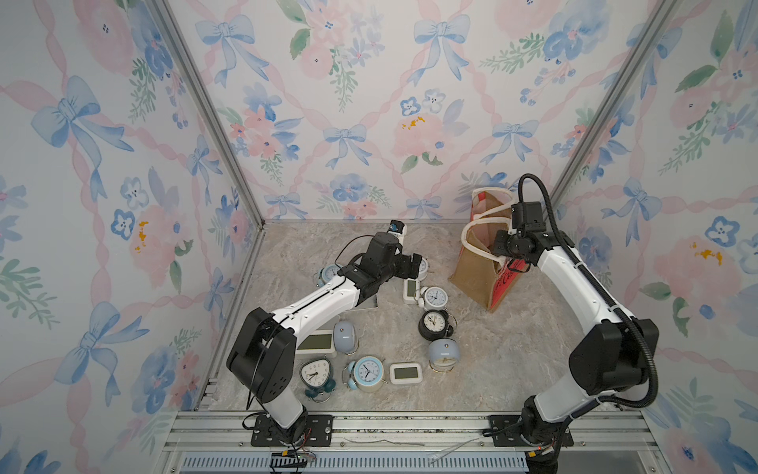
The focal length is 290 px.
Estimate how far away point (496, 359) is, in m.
0.881
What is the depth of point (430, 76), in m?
0.848
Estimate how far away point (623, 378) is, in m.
0.467
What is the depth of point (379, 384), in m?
0.797
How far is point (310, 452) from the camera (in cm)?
72.5
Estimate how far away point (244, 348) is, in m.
0.471
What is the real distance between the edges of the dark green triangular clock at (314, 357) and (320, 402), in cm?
12.0
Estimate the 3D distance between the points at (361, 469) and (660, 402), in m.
0.755
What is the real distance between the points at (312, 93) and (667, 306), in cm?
109.0
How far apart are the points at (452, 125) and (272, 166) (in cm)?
64.4
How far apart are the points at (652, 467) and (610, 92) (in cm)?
99.3
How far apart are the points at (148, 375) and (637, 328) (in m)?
0.967
